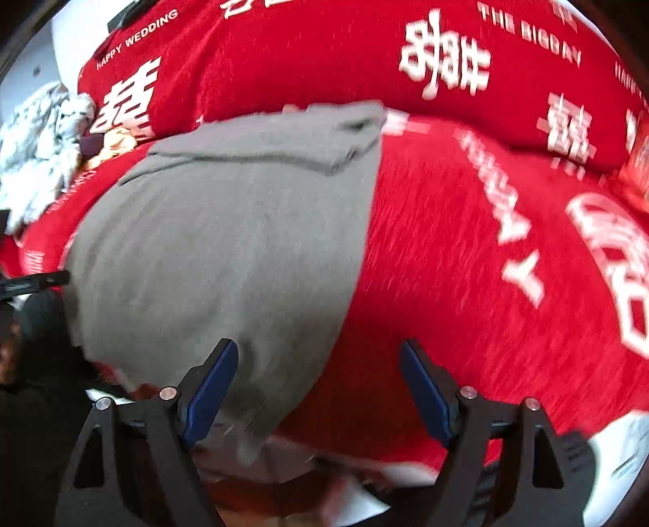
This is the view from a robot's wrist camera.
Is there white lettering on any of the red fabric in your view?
Yes, there is.

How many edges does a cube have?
Twelve edges

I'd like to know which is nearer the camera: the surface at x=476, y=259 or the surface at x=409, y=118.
the surface at x=476, y=259

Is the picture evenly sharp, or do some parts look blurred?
Some parts look blurred, especially around the lower edge of the grey fabric.

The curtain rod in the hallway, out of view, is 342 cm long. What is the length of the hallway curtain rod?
342 cm

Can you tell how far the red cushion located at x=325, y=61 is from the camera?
~0.353 metres

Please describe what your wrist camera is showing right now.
A grey piece of cloth lies over fuzzy red bedding or cushions decorated with white characters and English words. Two dark gripper fingers with blue pads reach in from the bottom, and a pale, patterned bundle of fabric sits at the upper left.

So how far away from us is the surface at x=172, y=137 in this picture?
~0.368 metres

